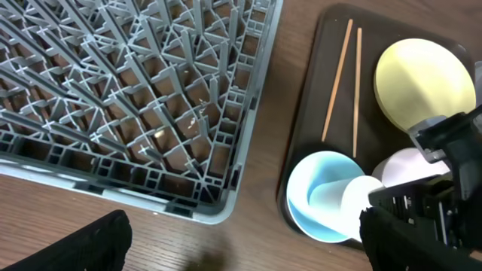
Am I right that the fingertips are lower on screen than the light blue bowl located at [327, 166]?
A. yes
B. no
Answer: A.
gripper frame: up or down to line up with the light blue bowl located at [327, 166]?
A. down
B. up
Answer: A.
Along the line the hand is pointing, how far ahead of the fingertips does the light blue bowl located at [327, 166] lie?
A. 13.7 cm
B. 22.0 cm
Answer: B.
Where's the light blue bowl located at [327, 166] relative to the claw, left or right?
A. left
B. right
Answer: B.
